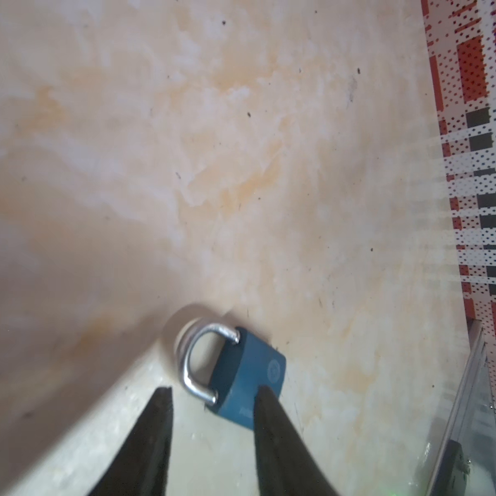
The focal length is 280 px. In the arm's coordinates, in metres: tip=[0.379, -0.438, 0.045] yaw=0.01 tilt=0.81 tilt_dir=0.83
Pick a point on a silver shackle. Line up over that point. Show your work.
Silver shackle: pixel (205, 326)
Spot straight below the gripper: (167, 379)
Error right in the image ≈ 0.016 m
Error up in the image ≈ 0.020 m
Image right, in the arm's axes = (cos(yaw), sin(yaw)) = (cos(0.01), sin(0.01)) = (1.000, 0.010)
Image up, in the arm's axes = (-sin(yaw), cos(yaw)) = (-0.010, 1.000)
Move = error right × image right + error up × image up = 0.016 × (1.000, 0.010) + 0.020 × (-0.010, 1.000) = (0.016, 0.020) m
Target = tip + move = (0.379, -0.438) + (0.016, 0.020) = (0.395, -0.418) m
Length of the move = √(0.016² + 0.020²) = 0.026 m
Lined up to begin with (within 0.02 m)? 0.026 ≥ 0.02, so no
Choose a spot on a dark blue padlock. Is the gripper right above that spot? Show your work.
Dark blue padlock: pixel (252, 366)
Spot straight below the gripper: (167, 379)
Error right in the image ≈ 0.037 m
Error up in the image ≈ 0.002 m
Image right, in the arm's axes = (cos(yaw), sin(yaw)) = (cos(0.01), sin(0.01)) = (1.000, 0.010)
Image up, in the arm's axes = (-sin(yaw), cos(yaw)) = (-0.010, 1.000)
Move = error right × image right + error up × image up = 0.037 × (1.000, 0.010) + 0.002 × (-0.010, 1.000) = (0.037, 0.002) m
Target = tip + move = (0.379, -0.438) + (0.037, 0.002) = (0.416, -0.436) m
Length of the move = √(0.037² + 0.002²) = 0.037 m
Lined up (within 0.02 m)? 0.037 ≥ 0.02, so no
